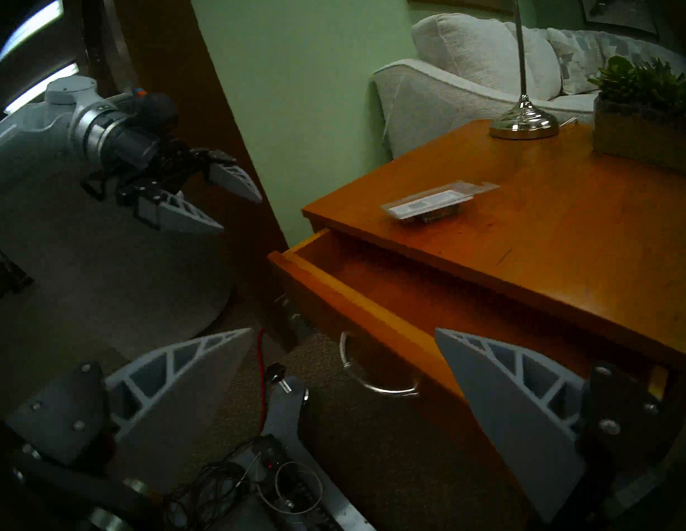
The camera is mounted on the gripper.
> Need to know the nearer one: pixel (316, 84) or pixel (159, 53).
pixel (159, 53)
> Need to know the nearer one: pixel (122, 43) or pixel (316, 179).
pixel (122, 43)
> Need to know the nearer one: pixel (225, 372) or pixel (281, 215).
pixel (225, 372)
> Find the distance between pixel (342, 259) and the camera. (in cm) Number only.
48
